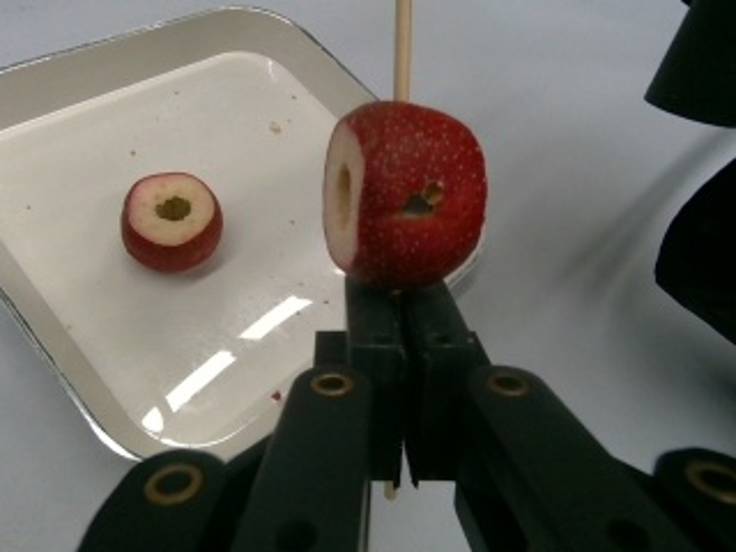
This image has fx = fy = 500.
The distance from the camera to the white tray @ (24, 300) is 13.7 cm.
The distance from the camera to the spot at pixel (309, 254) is 17.9 cm.
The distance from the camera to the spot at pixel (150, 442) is 13.3 cm.
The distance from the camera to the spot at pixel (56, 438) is 13.0 cm.
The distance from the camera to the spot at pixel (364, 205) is 8.1 cm.
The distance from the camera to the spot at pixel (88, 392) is 12.9 cm.
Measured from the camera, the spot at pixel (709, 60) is 13.4 cm away.
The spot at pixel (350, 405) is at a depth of 6.6 cm.
